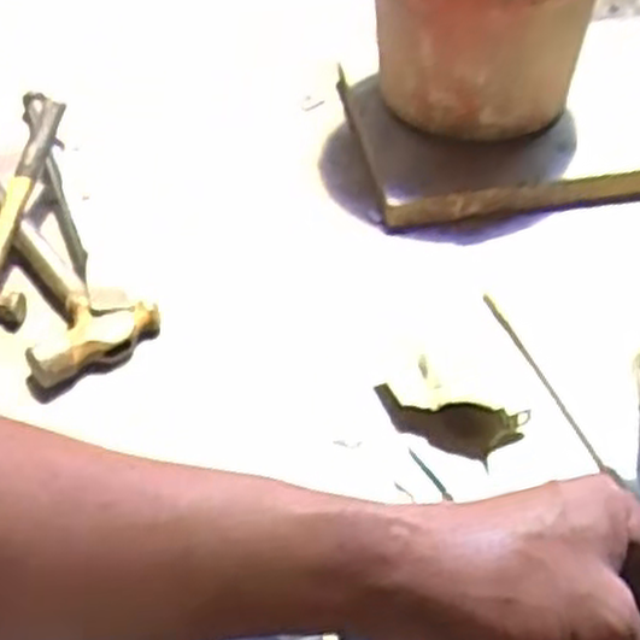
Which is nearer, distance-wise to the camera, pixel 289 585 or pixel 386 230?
pixel 289 585

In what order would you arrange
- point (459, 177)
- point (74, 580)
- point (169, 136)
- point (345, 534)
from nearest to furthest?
point (74, 580) < point (345, 534) < point (459, 177) < point (169, 136)

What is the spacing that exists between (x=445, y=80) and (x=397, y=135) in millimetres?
74

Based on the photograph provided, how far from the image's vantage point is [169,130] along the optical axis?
110.4 cm

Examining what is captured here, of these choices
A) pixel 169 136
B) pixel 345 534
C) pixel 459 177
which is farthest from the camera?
pixel 169 136

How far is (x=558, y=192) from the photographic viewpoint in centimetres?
99.4

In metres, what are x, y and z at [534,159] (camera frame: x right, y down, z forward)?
(0.221, -0.165, 0.989)

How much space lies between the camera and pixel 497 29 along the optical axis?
91.4 cm

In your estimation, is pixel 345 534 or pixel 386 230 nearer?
pixel 345 534

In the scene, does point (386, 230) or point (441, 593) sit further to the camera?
point (386, 230)

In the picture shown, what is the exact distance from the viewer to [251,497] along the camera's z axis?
29.3cm

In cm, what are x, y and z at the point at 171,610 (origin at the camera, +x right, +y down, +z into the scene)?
(-4.3, 8.4, 28.0)

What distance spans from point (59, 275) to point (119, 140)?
0.249 metres

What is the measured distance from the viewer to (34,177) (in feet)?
3.123

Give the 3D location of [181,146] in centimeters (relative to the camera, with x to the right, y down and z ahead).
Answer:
(-15.9, -19.9, 110.1)

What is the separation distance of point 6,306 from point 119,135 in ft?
1.015

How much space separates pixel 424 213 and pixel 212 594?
72.6 cm

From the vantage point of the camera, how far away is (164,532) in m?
0.276

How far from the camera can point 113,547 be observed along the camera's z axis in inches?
10.66

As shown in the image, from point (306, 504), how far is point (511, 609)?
7.3cm

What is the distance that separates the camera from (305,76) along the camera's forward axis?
113.9 cm

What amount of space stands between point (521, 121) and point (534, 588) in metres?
0.798

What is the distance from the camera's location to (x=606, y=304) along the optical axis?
3.613ft
